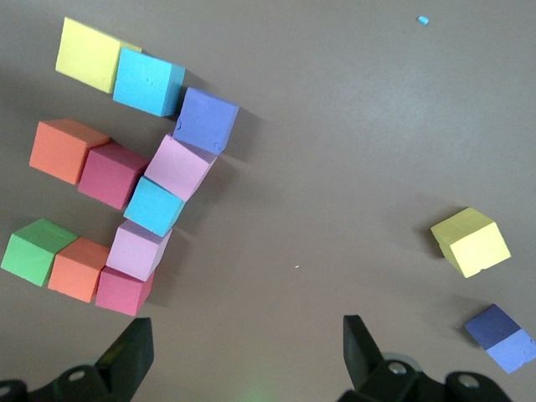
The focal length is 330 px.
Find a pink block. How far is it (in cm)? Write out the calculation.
Location: (179, 167)
Edge pixels: (156, 153), (202, 179)
Apparent size = √((202 − 156)² + (179 − 153)²) = 53 px
Actual size ≈ 6.3 cm
Depth = focal length × actual size / apparent size = 330 × 6.3 / 53 = 39.2 cm
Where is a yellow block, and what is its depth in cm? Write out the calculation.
Location: (88, 54)
Edge pixels: (83, 82), (103, 32)
Apparent size = √((103 − 83)² + (82 − 32)²) = 54 px
Actual size ≈ 6.0 cm
Depth = focal length × actual size / apparent size = 330 × 6.0 / 54 = 36.7 cm
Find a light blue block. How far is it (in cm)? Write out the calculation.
Location: (153, 208)
Edge pixels: (133, 196), (176, 219)
Apparent size = √((176 − 133)² + (219 − 196)²) = 49 px
Actual size ≈ 6.1 cm
Depth = focal length × actual size / apparent size = 330 × 6.1 / 49 = 41.1 cm
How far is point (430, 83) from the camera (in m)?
0.414
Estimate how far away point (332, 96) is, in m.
0.424
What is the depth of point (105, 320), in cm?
54.3
